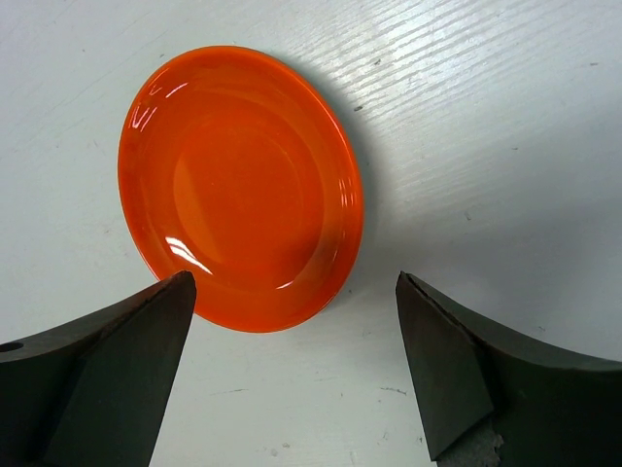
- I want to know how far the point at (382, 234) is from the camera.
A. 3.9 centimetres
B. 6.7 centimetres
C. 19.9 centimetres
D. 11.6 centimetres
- C
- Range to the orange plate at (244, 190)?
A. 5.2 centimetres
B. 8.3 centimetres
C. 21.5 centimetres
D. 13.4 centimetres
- C
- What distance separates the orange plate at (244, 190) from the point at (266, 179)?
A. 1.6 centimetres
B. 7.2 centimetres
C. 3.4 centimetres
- A
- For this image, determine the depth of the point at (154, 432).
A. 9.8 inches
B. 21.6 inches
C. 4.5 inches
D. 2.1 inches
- C
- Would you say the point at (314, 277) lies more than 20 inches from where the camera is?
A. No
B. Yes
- A
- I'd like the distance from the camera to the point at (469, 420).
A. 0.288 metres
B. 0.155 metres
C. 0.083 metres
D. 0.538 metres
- C
